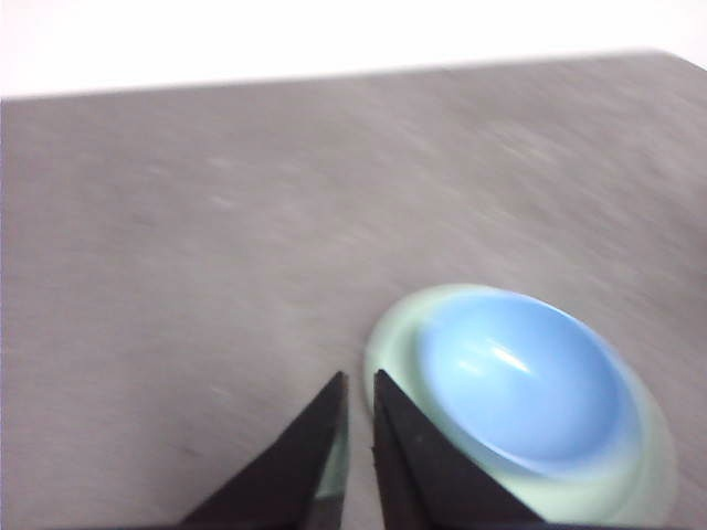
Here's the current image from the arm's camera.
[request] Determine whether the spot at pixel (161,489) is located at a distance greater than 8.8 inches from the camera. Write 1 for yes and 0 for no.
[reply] 1
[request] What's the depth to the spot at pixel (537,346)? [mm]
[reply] around 390 millimetres
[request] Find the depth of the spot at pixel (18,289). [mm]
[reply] around 412 millimetres
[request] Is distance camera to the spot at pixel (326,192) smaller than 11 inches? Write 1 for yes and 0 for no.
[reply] 0
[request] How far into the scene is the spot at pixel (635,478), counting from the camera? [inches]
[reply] around 13.8 inches
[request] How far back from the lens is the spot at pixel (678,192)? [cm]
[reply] around 64.2 centimetres
